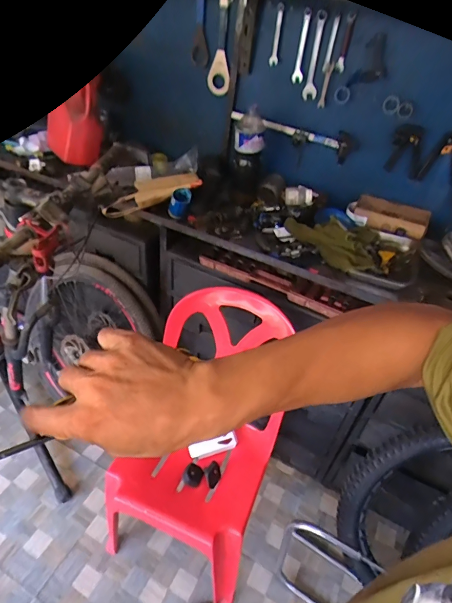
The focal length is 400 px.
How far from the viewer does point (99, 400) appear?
0.290 meters

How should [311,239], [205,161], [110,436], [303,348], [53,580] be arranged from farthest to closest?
1. [205,161]
2. [53,580]
3. [311,239]
4. [303,348]
5. [110,436]

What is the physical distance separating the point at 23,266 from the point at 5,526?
1.093 metres

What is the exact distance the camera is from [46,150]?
1.425 meters

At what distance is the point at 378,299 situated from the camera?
1025 millimetres

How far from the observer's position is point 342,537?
1.166 metres

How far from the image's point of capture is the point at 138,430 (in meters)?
0.292

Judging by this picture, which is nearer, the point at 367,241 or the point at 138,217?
the point at 367,241

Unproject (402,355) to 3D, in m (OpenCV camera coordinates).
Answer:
(0.148, 0.046, 0.335)

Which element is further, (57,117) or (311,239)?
(57,117)

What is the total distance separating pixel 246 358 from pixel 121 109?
1.581 m

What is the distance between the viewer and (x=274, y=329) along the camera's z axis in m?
1.084

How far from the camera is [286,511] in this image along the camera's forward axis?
1432mm

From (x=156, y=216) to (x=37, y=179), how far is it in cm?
50.8

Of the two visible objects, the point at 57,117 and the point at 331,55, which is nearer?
the point at 331,55

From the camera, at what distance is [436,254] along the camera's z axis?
108.8cm

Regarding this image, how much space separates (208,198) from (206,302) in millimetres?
400

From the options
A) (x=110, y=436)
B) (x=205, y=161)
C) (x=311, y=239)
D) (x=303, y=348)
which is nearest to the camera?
(x=110, y=436)

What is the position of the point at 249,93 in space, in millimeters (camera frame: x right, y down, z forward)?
(75, -664, 1272)

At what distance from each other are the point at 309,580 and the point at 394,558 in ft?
0.951

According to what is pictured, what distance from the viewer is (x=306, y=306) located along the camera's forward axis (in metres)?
1.097

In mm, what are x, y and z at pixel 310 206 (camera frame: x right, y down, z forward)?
(264, -297, 1247)

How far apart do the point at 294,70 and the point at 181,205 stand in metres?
0.522
